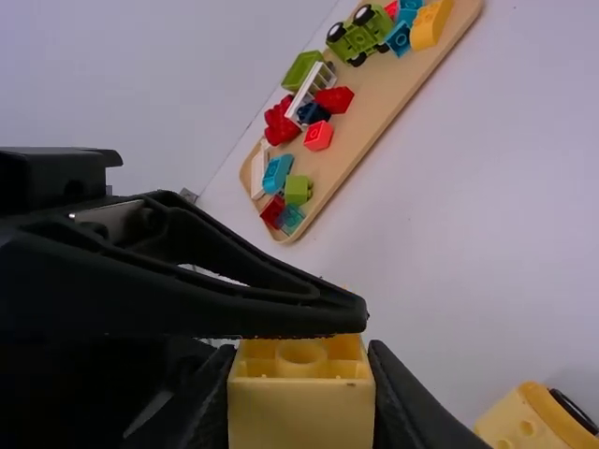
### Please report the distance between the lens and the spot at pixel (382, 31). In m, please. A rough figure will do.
0.48 m

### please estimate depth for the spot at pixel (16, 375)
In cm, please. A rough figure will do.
8 cm

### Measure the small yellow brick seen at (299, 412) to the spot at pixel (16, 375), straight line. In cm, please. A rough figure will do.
6 cm

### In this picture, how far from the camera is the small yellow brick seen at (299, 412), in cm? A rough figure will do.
8 cm

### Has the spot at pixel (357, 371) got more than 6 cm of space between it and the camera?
yes

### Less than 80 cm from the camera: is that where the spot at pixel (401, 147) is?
yes

